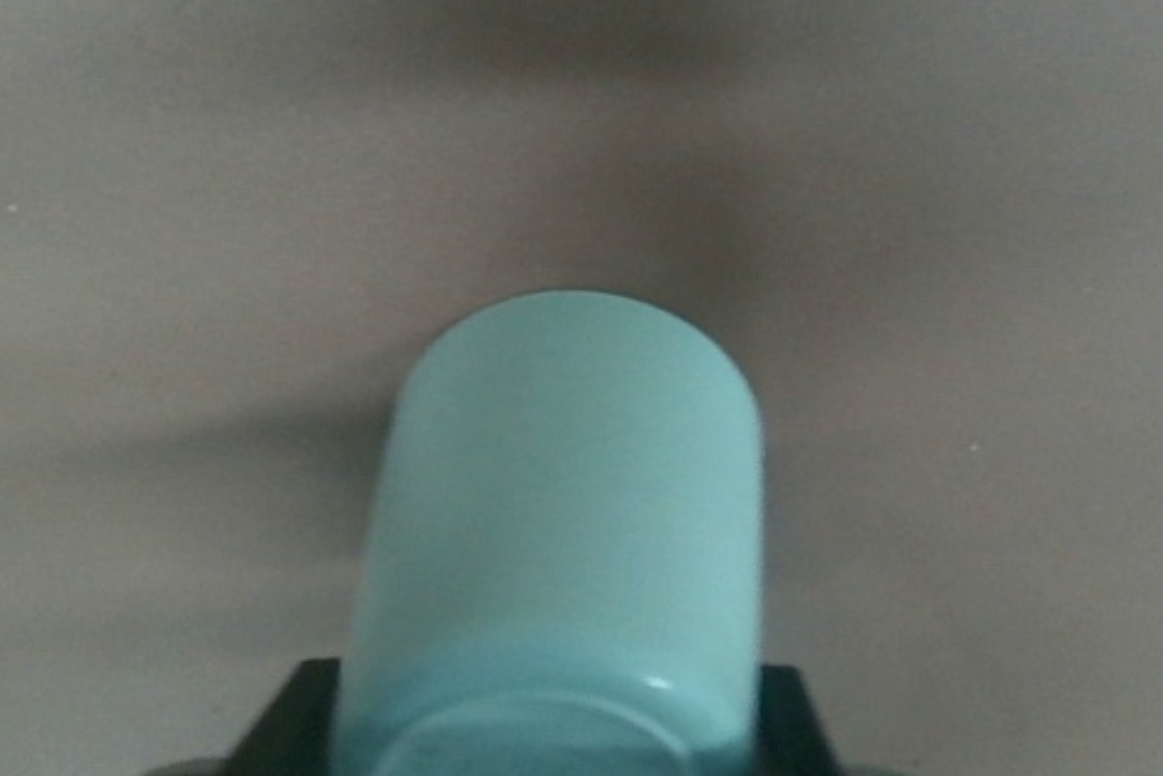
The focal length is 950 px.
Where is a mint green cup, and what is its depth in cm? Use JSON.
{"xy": [544, 743], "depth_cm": 11.9}
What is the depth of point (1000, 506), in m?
0.201
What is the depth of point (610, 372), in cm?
15.8
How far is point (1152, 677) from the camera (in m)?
0.225
